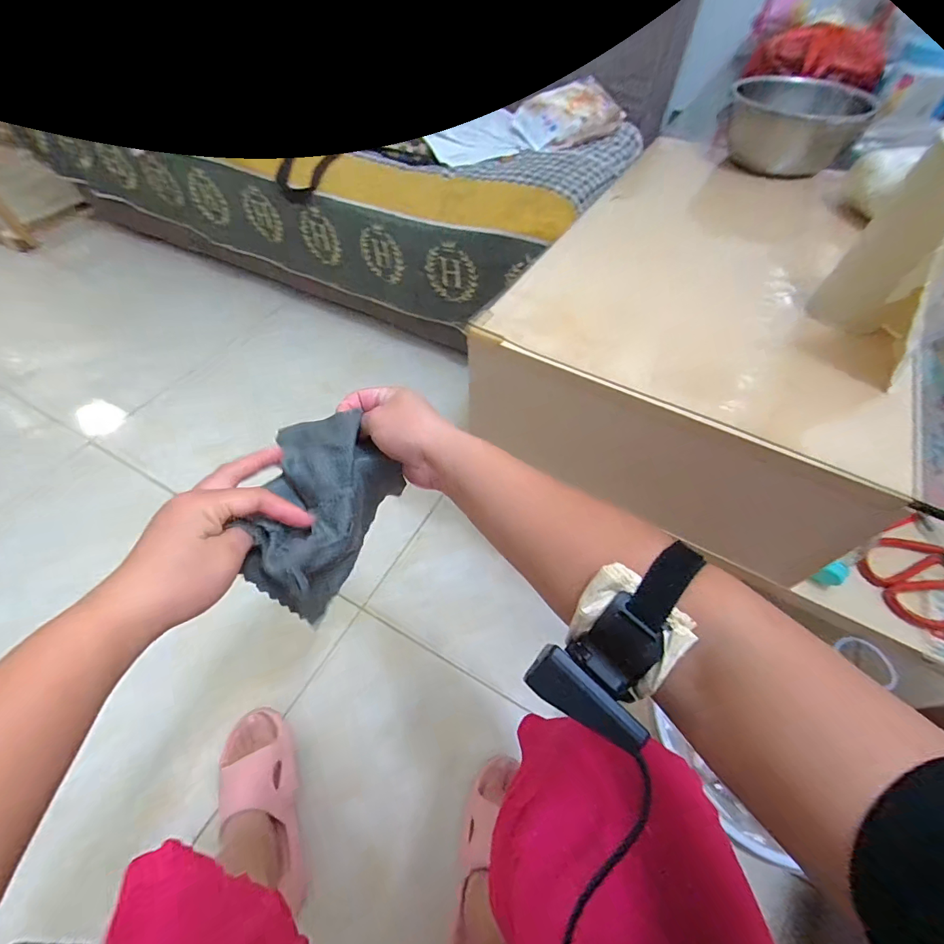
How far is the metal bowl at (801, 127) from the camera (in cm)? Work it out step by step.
Opposite edges: (725, 120), (873, 120)
Actual size ≈ 24.7 cm
Size in the image = 873 - 725 = 148 px
Focal length ≈ 430 px
Depth = focal length * actual size / size in the image = 430 * 24.7 / 148 = 71.8 cm
